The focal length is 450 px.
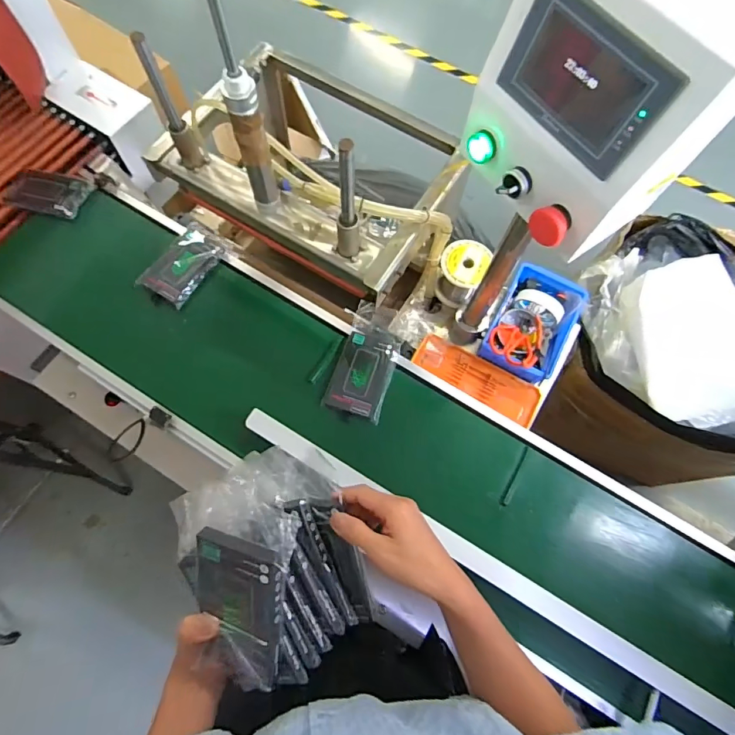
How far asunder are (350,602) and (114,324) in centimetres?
83.7

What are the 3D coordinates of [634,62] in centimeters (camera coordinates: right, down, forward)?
(19.2, -21.9, 32.2)

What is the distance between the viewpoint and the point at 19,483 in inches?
50.51

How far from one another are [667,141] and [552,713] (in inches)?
19.28

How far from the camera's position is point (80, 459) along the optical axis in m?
1.351

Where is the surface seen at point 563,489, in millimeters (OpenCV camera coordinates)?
(306, 190, 699)

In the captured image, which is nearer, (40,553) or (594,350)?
(594,350)

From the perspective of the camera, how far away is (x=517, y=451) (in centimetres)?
70.7

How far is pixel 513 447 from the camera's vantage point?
0.711 meters

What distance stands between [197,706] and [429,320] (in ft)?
2.202

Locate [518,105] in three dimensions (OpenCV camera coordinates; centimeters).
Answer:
(13.8, -23.9, 41.0)

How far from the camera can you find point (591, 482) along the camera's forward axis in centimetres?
68.8

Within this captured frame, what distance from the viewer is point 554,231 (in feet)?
1.393

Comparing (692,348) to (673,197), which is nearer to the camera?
(692,348)

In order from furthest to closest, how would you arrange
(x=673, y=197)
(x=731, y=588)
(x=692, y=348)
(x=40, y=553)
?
1. (x=673, y=197)
2. (x=40, y=553)
3. (x=692, y=348)
4. (x=731, y=588)

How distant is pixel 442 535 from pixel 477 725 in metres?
0.265

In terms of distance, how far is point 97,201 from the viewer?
0.911 m

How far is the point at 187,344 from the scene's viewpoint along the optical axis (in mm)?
756

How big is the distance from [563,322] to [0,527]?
1.544m

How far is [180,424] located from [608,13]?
2.273ft

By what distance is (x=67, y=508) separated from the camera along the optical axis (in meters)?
1.338

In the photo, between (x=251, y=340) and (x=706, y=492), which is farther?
(x=706, y=492)

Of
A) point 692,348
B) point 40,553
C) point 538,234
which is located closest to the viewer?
point 538,234
